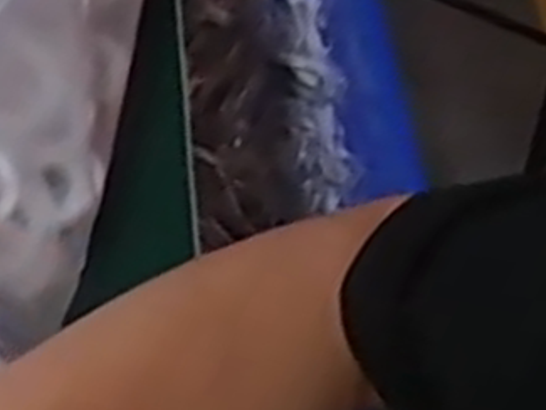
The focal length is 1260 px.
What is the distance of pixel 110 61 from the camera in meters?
0.528

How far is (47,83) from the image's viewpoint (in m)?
0.498

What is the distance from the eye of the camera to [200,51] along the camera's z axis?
1019 mm

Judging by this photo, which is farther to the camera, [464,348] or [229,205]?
[229,205]

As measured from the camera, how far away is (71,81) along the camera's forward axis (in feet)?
1.656

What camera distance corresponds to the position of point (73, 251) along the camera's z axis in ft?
1.550

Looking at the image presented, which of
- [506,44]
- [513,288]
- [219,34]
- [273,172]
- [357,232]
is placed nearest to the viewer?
[513,288]

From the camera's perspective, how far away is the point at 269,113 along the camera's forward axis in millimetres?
966

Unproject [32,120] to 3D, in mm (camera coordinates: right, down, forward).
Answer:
(-94, -33, 490)

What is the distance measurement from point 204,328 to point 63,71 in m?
0.151

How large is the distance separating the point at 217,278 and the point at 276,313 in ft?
0.076

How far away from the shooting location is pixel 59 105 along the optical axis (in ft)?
1.630

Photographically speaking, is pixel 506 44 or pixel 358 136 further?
pixel 506 44

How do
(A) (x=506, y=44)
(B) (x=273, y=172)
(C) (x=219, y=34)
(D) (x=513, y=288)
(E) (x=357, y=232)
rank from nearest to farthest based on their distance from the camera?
(D) (x=513, y=288) → (E) (x=357, y=232) → (B) (x=273, y=172) → (C) (x=219, y=34) → (A) (x=506, y=44)

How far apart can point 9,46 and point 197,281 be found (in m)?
0.138

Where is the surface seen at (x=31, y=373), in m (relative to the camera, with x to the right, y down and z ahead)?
(-0.074, 0.052, 0.385)

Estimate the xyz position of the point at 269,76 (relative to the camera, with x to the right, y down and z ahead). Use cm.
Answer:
(-0.3, -9.9, 97.1)

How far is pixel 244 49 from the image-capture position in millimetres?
973

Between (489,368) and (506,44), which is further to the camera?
(506,44)

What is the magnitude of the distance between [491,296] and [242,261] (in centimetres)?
8.7

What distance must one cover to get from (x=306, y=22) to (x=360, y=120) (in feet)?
0.361

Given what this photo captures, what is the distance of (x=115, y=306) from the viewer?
0.411m

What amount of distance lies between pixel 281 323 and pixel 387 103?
0.588 metres
